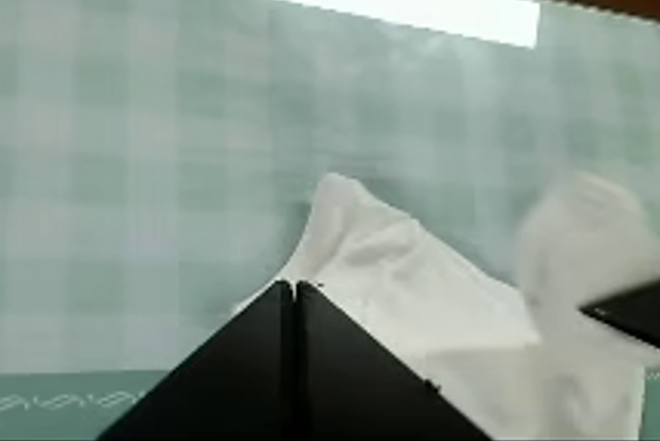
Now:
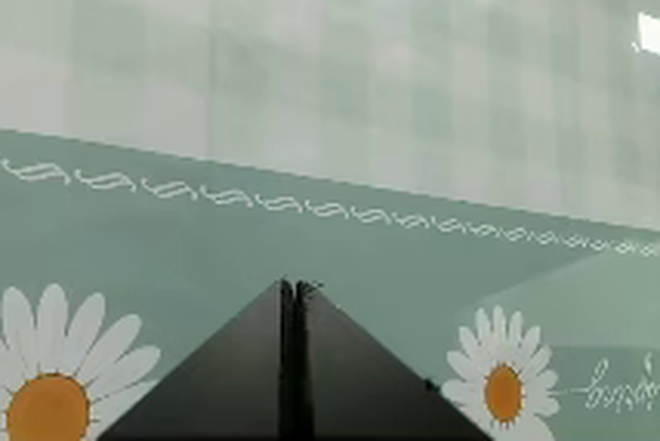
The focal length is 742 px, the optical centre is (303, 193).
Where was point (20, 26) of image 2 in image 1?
[149, 301]
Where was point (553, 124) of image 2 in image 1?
[587, 282]
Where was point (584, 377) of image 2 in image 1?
out of view
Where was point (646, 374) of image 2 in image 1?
out of view
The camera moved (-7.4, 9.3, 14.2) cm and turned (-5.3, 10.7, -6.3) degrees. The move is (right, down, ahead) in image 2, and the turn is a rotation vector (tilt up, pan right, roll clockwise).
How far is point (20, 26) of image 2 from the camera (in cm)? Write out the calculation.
Match in image 1: (149, 301)
Lens distortion: small
With the camera's turn undone = (149, 301) rotated by (5.3, -10.7, 6.3) degrees = (-9, 210)
Shift in y = 210 - 26 = 184 px
Pixels from centre = 210 - 193 = 17 px
Depth = (focal length * move down - pixels from centre * move ahead) / shift = (742 * 9.3 - 17 * 14.2) / 184 = (6900.6 - 241.4) / 184 = 6659.2 / 184 = 36.2 cm
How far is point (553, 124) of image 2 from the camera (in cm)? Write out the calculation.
Match in image 1: (587, 282)
Lens distortion: small
With the camera's turn undone = (587, 282) rotated by (5.3, -10.7, 6.3) degrees = (429, 232)
Shift in x = 429 - 553 = -124 px
Pixels from centre = 429 - 303 = 126 px
Depth = (focal length * move right - pixels from centre * move ahead) / shift = (742 * (-7.4) - 126 * 14.2) / (-124) = (-5490.8 - 1789.2) / (-124) = -7280 / (-124) = 58.7 cm
